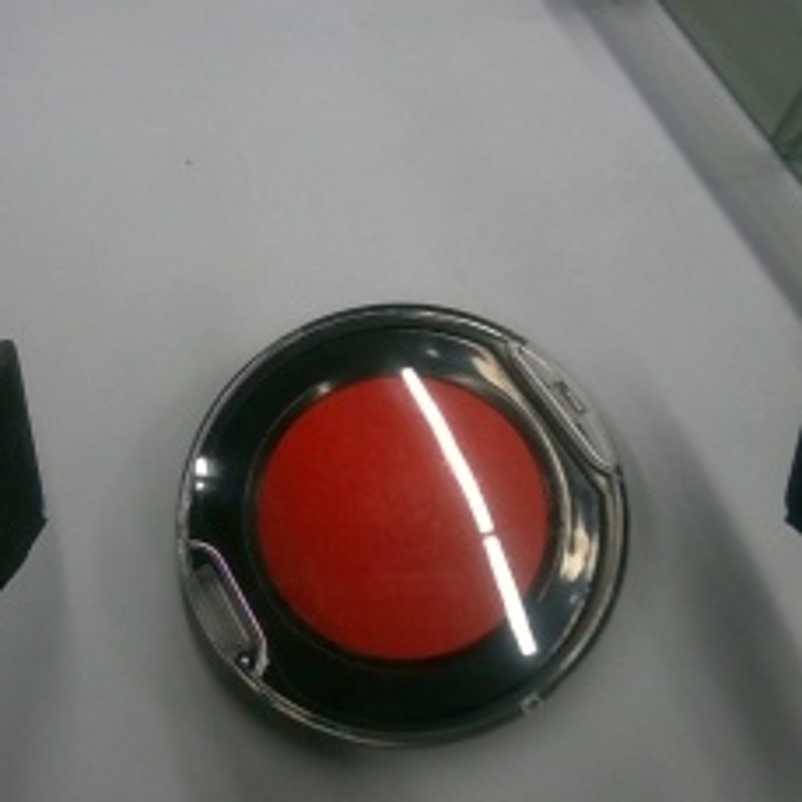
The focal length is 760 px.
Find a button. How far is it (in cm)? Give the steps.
Location: (401, 520)
Endpoints: (176, 525), (625, 525)
Apparent size = 625 - 176 = 449 px
Physical size ~ 6.3 cm
Depth = focal length * physical size / apparent size = 760 * 6.3 / 449 = 10.7 cm
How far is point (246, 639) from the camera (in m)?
0.101
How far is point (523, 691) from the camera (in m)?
0.097
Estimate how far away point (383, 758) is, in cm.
9.9
